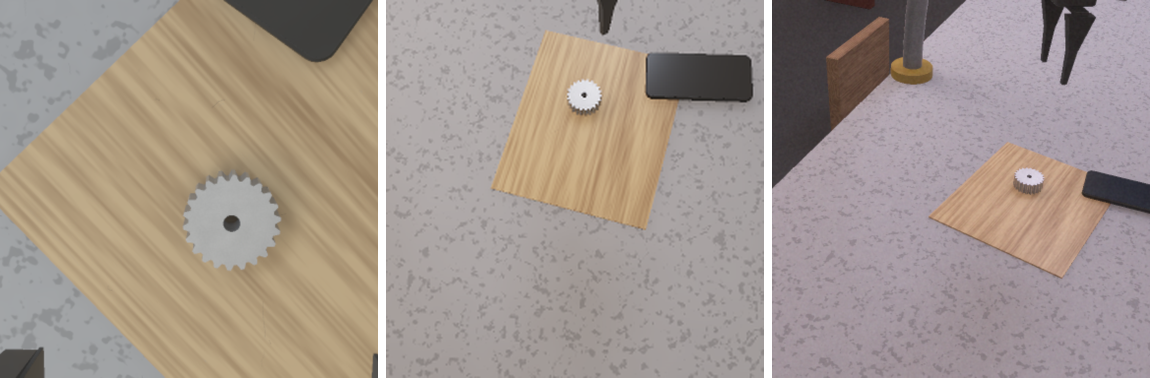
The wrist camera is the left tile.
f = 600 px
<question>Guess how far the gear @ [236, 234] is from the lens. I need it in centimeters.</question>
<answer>30.1cm.</answer>
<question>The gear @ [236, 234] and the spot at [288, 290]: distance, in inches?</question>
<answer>1.9in.</answer>
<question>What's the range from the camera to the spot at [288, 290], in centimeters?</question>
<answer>32.5cm.</answer>
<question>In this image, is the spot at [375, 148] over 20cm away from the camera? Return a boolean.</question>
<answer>True</answer>
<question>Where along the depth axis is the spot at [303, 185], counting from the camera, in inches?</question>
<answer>12.4in.</answer>
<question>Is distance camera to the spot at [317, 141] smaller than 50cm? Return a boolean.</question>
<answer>True</answer>
